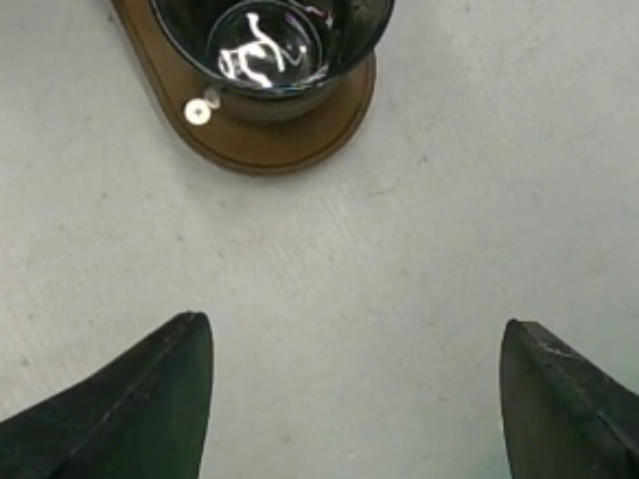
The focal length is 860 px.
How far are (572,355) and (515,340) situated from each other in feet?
0.06

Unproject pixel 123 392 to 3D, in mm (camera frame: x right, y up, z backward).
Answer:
(-24, -19, -107)

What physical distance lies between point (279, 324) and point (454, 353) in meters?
0.09

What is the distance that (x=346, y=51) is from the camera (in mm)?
315

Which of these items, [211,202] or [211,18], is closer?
[211,18]

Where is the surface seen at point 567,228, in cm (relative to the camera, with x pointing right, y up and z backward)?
(12.4, 0.6, -42.5)

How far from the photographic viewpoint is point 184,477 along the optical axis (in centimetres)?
13.4

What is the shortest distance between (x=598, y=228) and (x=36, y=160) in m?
0.27

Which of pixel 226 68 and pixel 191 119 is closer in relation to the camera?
pixel 226 68

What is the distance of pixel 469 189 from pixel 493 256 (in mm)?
35

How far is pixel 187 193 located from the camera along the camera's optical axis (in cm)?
40.9

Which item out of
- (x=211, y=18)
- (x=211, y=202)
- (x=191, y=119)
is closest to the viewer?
(x=211, y=18)

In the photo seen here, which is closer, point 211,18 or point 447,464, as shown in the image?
point 211,18

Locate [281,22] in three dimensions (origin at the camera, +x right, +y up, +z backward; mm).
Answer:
(-15, 85, -338)

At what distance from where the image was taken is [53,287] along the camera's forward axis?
1.314ft

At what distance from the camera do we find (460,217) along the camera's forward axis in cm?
42.0

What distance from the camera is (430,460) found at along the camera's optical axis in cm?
41.0

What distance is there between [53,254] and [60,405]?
12.28 inches

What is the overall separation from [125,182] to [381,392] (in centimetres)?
15.6

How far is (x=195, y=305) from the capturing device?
0.41 meters

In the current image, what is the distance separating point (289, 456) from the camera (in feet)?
1.33

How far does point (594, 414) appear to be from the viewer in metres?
0.10

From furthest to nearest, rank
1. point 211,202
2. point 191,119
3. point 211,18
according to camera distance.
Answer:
point 211,202, point 191,119, point 211,18
